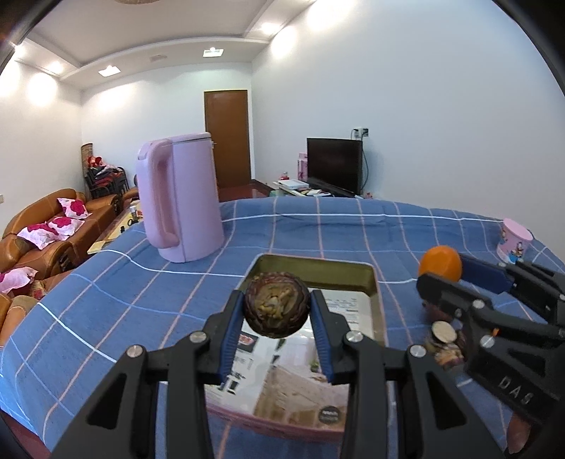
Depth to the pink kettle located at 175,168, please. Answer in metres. ~0.286 m
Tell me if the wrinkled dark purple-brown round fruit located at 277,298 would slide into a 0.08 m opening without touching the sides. yes
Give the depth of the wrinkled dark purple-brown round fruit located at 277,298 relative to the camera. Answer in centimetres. ~10.3 cm
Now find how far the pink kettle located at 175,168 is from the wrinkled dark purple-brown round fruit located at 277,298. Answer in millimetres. ~275 mm
